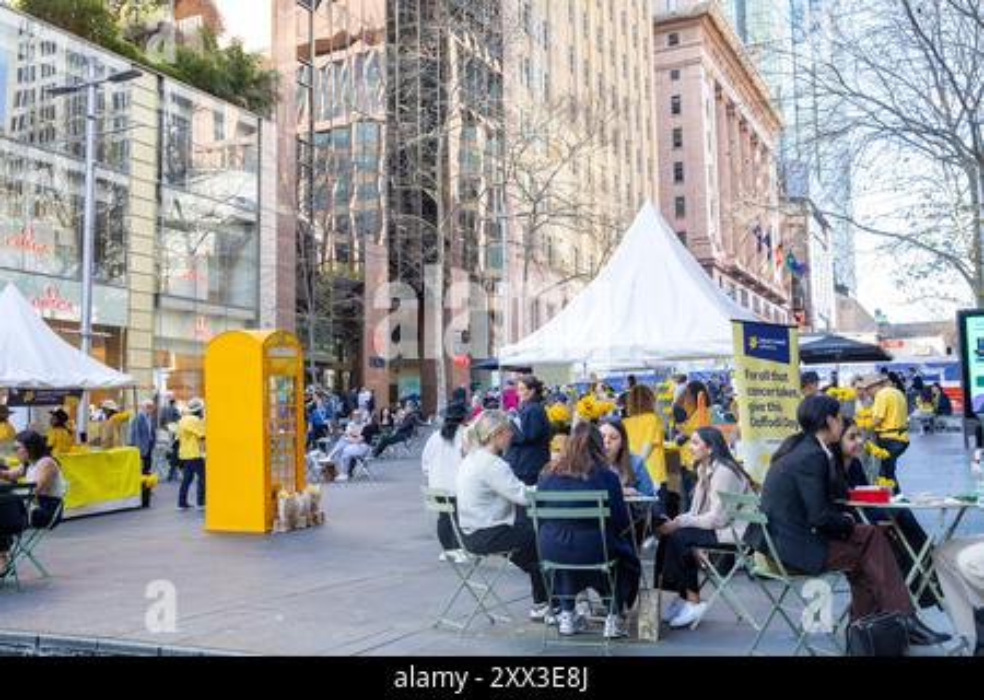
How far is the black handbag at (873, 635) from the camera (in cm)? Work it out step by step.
Edges: (845, 635), (908, 635)
Physical span ≈ 35.4 cm
Span in pixels = 908 − 845 = 63 px
Focal length ≈ 920 px
Distance from the camera = focal length × physical span ÷ span in pixels = 920 × 35.4 ÷ 63 = 517.0 cm
